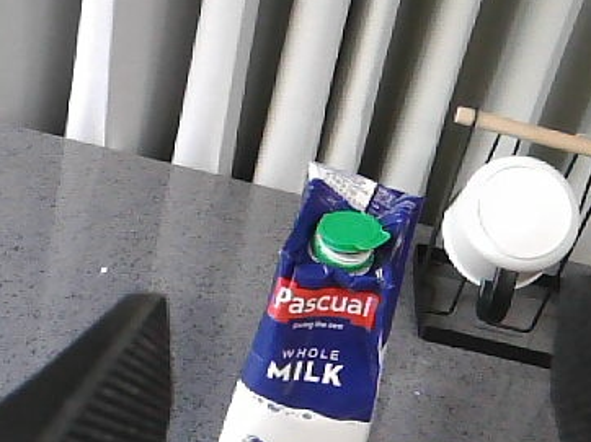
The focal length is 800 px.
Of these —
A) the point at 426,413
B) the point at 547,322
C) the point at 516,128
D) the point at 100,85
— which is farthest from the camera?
the point at 100,85

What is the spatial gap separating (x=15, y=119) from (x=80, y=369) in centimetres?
79.5

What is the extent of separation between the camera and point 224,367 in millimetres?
582

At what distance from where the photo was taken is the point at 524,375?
0.64 meters

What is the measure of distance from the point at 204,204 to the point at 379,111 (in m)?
0.20

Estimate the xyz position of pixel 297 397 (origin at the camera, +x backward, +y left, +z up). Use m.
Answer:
(-0.396, -0.002, -0.083)

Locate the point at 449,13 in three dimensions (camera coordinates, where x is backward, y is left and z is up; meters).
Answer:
(-0.717, -0.142, 0.191)

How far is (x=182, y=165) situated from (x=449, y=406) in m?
0.38

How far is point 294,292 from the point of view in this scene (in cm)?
37.4

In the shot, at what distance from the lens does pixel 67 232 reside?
0.68 m

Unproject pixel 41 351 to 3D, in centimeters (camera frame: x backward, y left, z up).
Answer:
(-56.2, 16.5, -8.4)

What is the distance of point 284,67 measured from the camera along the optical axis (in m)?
0.78

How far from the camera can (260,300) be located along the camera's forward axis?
656mm

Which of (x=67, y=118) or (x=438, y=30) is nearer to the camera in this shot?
(x=438, y=30)

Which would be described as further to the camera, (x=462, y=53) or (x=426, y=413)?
(x=462, y=53)

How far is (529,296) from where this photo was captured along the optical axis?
2.397 feet

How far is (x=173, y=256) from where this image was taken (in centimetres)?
68.5

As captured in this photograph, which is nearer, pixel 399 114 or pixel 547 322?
pixel 547 322

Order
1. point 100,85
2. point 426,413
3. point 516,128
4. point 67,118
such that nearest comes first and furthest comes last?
point 426,413 → point 516,128 → point 100,85 → point 67,118

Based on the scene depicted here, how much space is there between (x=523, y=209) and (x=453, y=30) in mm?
226

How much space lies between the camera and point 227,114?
31.23 inches

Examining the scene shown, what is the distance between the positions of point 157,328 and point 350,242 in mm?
270

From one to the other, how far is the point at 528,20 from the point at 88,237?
433 mm
